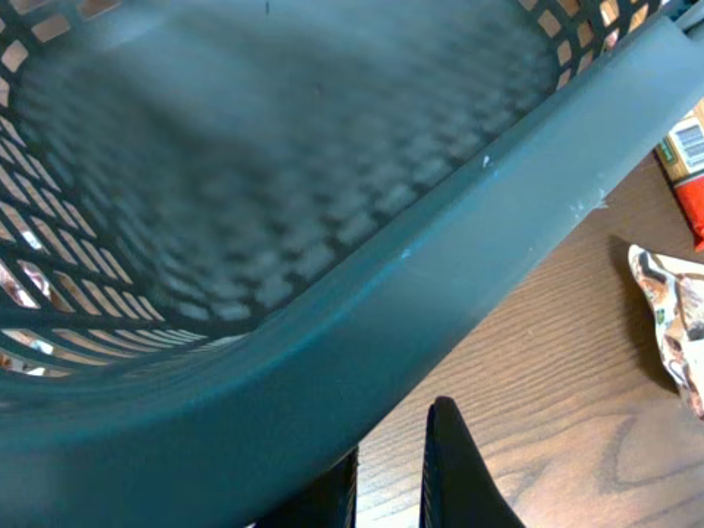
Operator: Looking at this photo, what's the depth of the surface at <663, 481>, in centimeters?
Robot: About 35.2 cm from the camera.
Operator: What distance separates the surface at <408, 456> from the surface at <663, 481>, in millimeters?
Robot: 202 mm
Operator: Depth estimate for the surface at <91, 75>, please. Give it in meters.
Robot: It's roughly 0.323 m from the lens.
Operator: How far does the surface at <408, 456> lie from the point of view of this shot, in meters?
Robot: 0.326 m or so.
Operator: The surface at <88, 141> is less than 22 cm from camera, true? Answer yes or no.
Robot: no
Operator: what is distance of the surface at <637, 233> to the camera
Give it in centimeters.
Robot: 40.1 cm, roughly.
